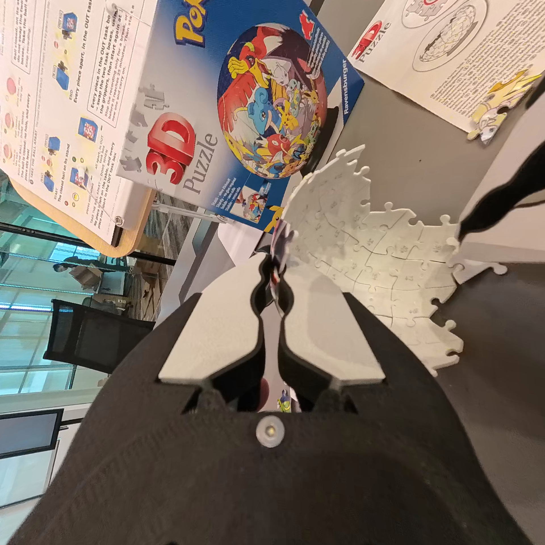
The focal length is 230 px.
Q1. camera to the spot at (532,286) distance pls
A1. 12.6 cm

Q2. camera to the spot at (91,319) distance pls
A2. 103.8 cm

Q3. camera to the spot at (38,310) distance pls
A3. 475.9 cm

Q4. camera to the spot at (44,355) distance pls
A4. 115.1 cm

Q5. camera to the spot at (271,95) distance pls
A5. 21.1 cm

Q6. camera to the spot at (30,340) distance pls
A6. 436.8 cm

